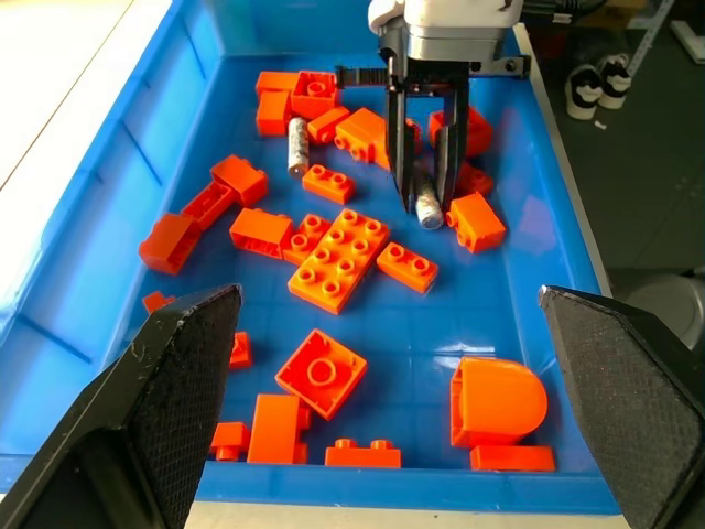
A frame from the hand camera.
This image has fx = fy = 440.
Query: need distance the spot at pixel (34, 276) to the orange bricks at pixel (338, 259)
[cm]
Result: 13.1 cm
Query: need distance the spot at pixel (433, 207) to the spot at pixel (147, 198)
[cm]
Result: 15.8 cm
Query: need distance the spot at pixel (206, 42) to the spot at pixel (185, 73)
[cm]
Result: 5.0 cm
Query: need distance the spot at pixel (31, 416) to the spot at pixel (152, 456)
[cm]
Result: 14.0 cm
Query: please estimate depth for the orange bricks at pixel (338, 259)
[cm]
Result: 22.6 cm
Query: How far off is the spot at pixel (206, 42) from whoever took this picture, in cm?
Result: 32.0 cm
